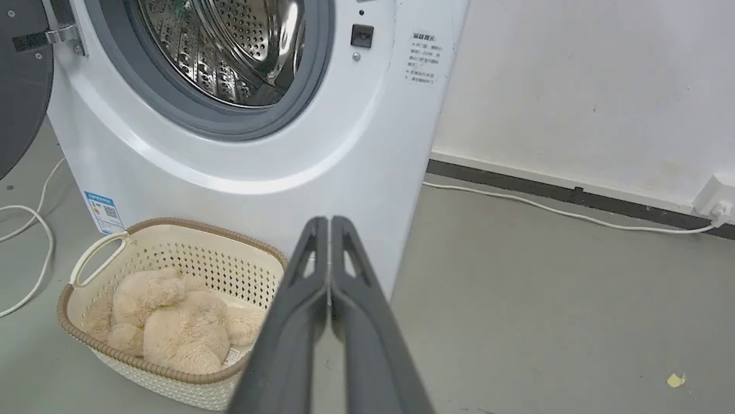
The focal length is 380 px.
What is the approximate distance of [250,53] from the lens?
2.530 feet

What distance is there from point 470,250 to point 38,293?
877 mm

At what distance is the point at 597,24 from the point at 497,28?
0.610 feet

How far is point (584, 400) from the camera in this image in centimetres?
63.5

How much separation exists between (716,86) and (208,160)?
0.990 m

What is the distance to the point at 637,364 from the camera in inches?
27.50

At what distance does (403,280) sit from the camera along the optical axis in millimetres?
781

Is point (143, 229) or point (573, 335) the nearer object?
point (143, 229)

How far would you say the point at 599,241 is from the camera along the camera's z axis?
94.3cm

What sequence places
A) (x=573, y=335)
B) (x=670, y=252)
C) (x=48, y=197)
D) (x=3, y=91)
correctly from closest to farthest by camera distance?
(x=3, y=91) < (x=573, y=335) < (x=48, y=197) < (x=670, y=252)

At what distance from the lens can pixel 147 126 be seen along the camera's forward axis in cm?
54.2

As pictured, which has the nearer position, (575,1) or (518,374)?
(518,374)

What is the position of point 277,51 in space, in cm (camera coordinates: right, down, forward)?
(-19.5, -33.5, 79.0)

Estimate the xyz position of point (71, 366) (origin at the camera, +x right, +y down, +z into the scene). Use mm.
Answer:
(-470, 256, 540)

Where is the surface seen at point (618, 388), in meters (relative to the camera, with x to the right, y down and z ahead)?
(0.407, 0.296, 0.658)

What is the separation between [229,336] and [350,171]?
1.061 feet

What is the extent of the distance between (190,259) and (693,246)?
3.673 feet

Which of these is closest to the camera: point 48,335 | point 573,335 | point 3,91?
point 3,91

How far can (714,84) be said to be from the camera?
2.662ft

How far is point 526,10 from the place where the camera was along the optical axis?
0.807m

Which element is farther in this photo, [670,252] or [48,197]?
[670,252]

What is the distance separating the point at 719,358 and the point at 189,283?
37.21 inches

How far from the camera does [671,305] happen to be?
81.2 cm
